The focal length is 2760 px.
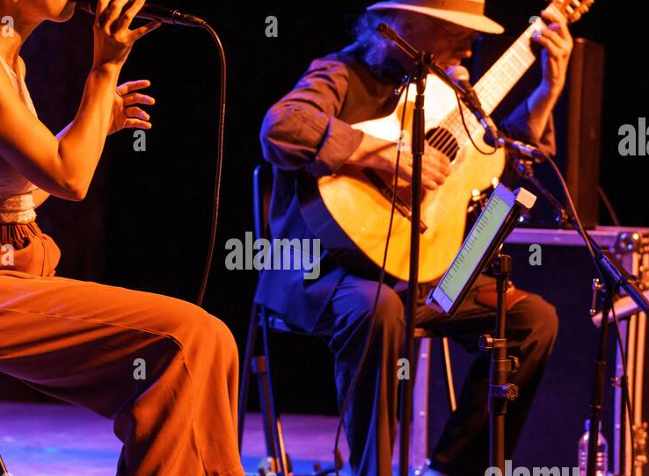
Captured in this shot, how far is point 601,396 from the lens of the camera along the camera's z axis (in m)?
6.80

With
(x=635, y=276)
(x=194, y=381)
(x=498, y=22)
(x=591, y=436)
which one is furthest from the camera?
(x=498, y=22)

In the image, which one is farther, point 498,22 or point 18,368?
point 498,22

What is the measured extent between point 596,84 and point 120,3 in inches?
152

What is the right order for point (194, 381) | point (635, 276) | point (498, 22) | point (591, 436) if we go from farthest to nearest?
point (498, 22) > point (635, 276) > point (591, 436) > point (194, 381)

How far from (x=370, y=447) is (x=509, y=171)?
1.34 meters

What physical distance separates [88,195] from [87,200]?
236 mm

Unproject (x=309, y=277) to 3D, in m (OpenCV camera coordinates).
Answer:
(-0.04, 0.11, 7.64)

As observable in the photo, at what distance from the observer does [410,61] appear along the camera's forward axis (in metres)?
7.87

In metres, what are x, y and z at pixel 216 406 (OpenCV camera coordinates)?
(-0.22, 0.34, 5.64)

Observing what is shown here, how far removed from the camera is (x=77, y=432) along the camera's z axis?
11.2 metres

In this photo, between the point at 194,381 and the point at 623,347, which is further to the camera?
the point at 623,347

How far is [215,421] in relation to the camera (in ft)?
18.5

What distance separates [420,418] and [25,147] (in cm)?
380

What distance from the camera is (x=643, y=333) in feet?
29.4

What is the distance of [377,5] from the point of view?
7.95 meters

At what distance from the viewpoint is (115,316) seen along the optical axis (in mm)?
5573

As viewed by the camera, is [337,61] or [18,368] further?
[337,61]

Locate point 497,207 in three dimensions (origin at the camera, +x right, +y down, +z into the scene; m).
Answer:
(0.37, -0.07, 5.96)

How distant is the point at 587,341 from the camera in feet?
28.8

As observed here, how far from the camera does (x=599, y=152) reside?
9.75 meters

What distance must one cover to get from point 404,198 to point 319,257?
0.31 metres

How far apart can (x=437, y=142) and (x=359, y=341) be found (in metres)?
0.78
